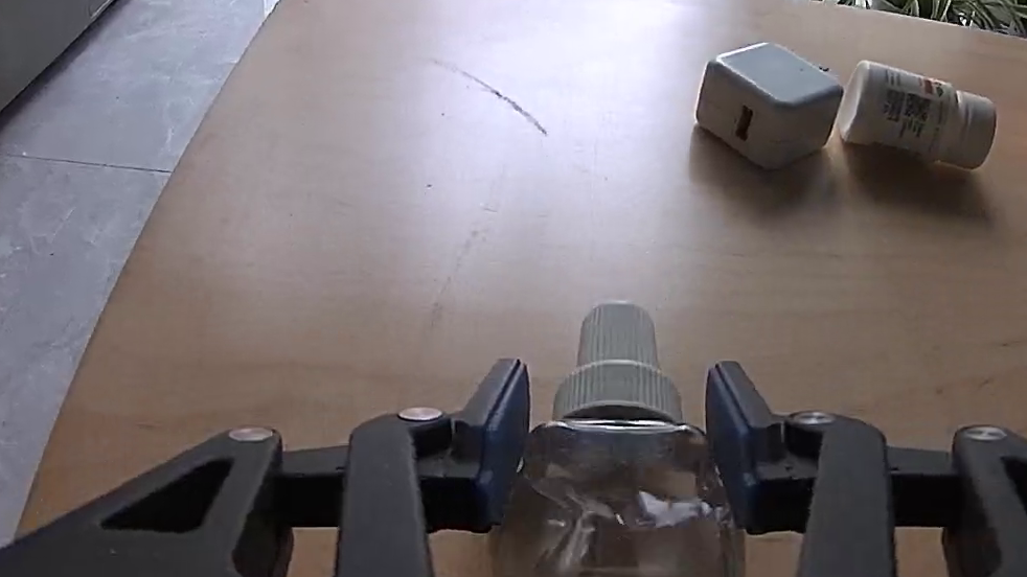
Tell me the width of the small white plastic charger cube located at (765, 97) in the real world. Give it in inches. It measures about 2.0 in.
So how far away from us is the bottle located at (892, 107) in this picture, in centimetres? Estimated at 27.9 cm.
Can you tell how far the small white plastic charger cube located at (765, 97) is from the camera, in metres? The depth is 0.265 m.
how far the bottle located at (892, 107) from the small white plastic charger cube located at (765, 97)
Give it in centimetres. They're about 5.4 cm apart.
